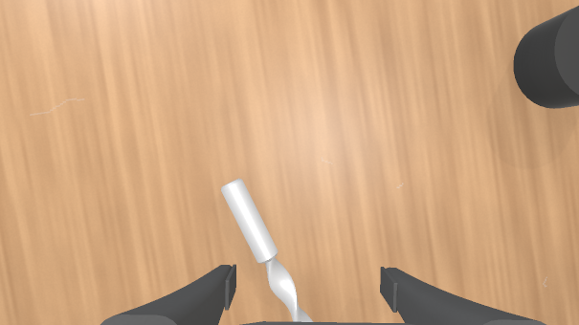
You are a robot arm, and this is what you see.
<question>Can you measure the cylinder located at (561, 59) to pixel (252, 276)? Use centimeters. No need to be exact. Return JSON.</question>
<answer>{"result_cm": 16}</answer>
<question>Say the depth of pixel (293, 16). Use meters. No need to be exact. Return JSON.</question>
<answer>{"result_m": 0.16}</answer>
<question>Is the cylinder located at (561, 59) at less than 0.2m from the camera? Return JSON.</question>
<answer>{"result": true}</answer>
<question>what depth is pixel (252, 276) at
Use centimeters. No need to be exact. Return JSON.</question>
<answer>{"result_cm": 16}</answer>
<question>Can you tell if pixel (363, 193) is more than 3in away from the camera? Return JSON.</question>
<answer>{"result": true}</answer>
